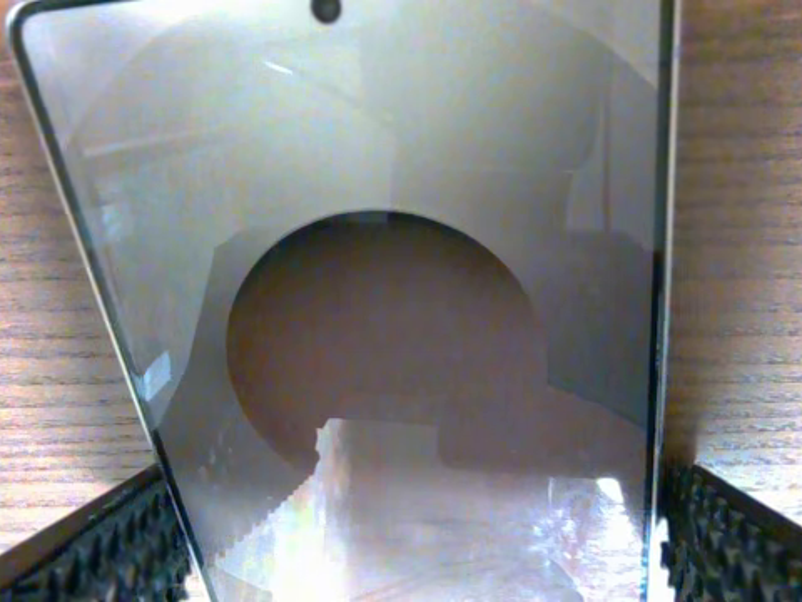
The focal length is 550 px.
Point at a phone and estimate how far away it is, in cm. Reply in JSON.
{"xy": [363, 173], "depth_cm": 7.0}
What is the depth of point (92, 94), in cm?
6.7
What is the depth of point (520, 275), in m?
0.076
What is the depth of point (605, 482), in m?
0.087
